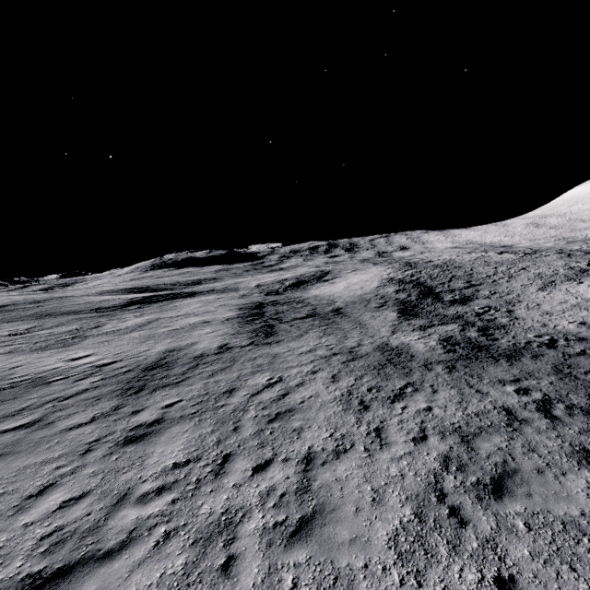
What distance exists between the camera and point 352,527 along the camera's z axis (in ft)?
17.5

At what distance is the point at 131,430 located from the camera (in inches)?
362

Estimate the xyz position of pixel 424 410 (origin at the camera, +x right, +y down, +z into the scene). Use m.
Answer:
(4.01, 3.58, 9.14)

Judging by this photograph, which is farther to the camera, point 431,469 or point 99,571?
point 431,469

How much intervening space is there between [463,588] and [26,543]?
750 cm

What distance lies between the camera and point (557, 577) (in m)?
4.30

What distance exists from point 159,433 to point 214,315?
60.3 ft

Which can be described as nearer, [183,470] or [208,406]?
[183,470]

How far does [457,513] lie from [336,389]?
5.77 m

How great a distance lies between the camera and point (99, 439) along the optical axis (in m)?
8.86

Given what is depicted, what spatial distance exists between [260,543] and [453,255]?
216ft

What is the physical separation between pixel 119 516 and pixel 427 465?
21.8 feet

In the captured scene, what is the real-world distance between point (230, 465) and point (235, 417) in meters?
2.32

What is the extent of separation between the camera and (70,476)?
7.30m

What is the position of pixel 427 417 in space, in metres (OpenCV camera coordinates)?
(3.93, 3.63, 8.77)

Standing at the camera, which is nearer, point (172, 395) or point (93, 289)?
point (172, 395)

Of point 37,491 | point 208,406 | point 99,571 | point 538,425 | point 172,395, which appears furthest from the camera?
point 172,395

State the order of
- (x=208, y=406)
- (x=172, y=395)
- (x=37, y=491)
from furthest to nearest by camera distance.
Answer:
(x=172, y=395), (x=208, y=406), (x=37, y=491)

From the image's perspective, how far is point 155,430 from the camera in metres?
9.14

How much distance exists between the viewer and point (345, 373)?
12.4 meters

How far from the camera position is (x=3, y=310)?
38.2 metres

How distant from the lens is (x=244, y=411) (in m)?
9.88

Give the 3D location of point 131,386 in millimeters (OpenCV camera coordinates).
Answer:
(-7098, 3979, 12797)
